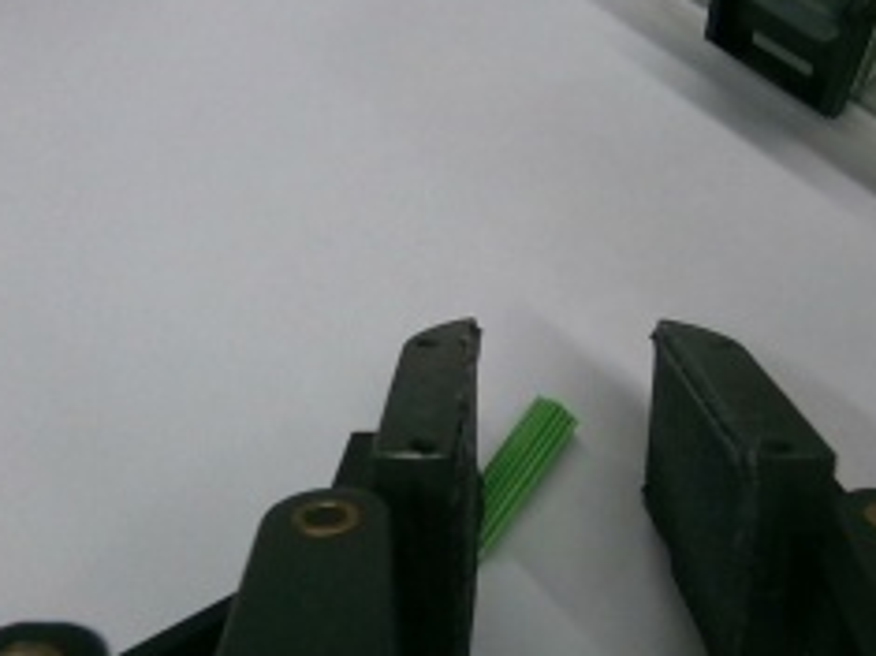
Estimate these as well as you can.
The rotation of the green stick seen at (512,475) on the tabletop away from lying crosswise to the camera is 52 deg.
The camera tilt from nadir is 30 deg.
